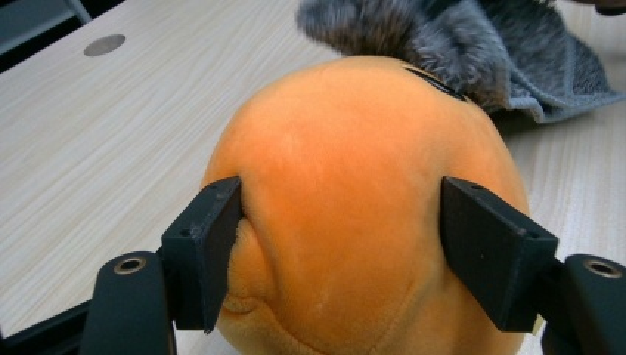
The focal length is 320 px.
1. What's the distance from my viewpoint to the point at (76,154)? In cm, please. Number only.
25.5
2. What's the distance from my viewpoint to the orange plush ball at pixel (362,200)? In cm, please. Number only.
8.2
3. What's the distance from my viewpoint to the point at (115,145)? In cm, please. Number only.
25.4
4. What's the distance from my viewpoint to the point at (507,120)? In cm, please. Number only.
21.3
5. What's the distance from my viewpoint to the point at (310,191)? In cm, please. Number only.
8.2
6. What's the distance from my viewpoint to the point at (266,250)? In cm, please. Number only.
8.4
